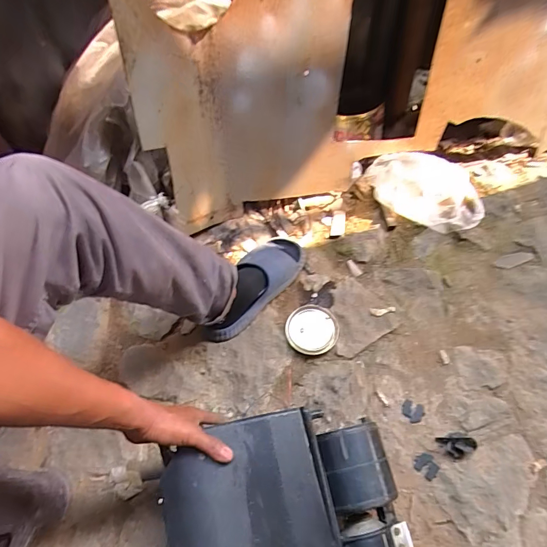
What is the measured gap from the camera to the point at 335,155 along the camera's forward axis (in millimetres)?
919

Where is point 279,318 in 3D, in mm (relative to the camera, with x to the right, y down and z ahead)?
(13, 96, 811)

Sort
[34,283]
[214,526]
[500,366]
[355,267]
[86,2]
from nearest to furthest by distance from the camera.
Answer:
[34,283], [214,526], [86,2], [500,366], [355,267]

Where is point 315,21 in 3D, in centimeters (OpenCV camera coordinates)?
(7.4, -44.5, 67.1)

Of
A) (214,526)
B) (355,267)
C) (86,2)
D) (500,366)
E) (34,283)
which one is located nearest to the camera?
(34,283)

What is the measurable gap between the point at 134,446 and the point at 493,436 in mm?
640

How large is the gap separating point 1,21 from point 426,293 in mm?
936

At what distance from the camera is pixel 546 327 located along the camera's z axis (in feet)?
2.53

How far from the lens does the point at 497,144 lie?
1049mm

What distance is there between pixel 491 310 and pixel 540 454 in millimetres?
275

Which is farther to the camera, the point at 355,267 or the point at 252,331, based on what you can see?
the point at 355,267

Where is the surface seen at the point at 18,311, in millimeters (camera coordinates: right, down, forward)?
(-258, 39, 384)

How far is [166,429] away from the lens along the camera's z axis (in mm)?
490

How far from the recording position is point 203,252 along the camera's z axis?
0.63 metres

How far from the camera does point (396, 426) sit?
69.8 centimetres

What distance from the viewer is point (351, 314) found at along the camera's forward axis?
797 mm

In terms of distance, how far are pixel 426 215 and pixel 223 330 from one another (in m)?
0.55

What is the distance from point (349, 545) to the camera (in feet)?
1.67

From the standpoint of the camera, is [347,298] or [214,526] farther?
[347,298]

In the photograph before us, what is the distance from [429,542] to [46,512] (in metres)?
0.60

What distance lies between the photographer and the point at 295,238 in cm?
92.2

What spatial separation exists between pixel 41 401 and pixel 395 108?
3.516 feet

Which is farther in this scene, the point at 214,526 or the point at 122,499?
the point at 122,499
